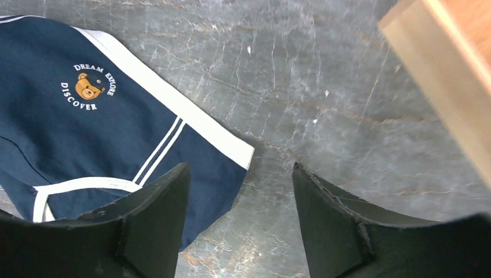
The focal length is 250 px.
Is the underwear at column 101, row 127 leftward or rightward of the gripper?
left

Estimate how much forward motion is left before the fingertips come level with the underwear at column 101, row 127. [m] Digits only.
0.061

